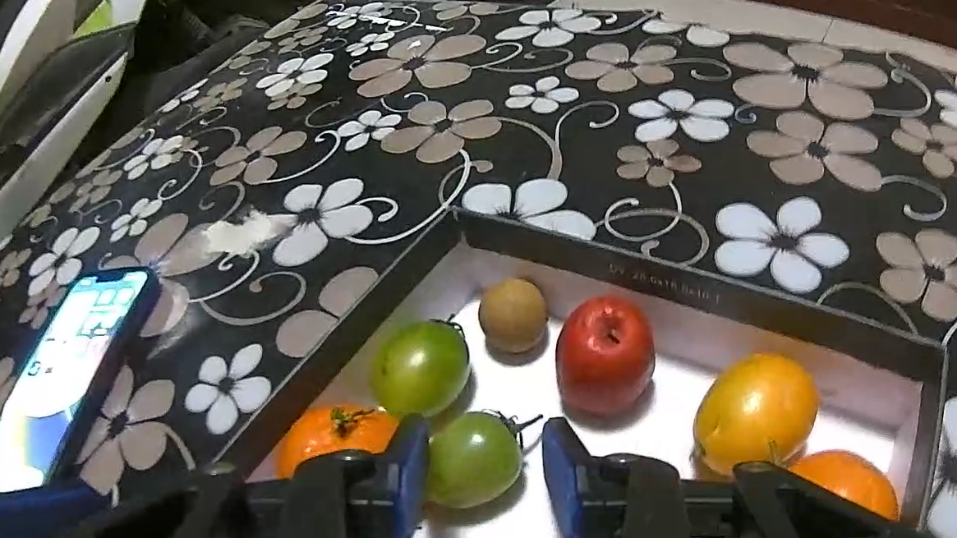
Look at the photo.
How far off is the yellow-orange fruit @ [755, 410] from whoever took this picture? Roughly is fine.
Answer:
15 cm
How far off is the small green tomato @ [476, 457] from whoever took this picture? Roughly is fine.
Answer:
16 cm
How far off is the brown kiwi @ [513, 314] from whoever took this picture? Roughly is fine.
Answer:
21 cm
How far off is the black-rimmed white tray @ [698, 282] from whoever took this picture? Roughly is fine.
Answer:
18 cm
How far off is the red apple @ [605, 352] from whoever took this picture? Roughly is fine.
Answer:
17 cm
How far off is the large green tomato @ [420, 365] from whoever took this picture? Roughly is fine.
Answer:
19 cm
